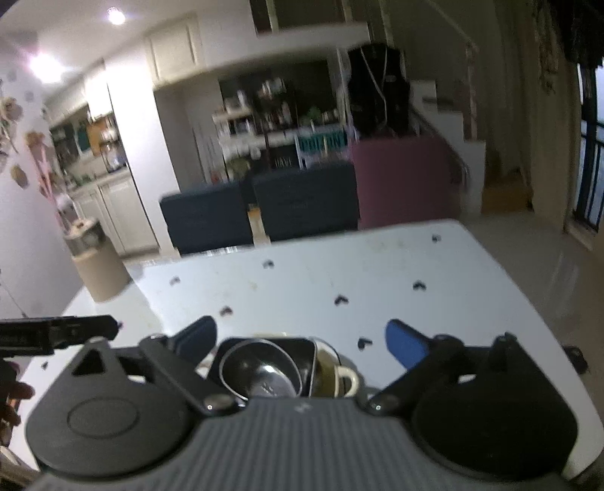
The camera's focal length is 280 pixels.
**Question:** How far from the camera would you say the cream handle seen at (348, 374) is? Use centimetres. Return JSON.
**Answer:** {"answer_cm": 30.6}

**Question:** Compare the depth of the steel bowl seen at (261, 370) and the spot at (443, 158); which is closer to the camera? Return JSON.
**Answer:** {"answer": "steel bowl seen at (261, 370)"}

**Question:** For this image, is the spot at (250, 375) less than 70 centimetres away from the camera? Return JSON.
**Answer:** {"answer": true}

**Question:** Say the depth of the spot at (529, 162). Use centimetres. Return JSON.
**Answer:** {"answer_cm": 197.1}

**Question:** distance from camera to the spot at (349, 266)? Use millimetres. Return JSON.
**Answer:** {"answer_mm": 604}

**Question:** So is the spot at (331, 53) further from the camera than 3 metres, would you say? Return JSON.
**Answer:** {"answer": false}

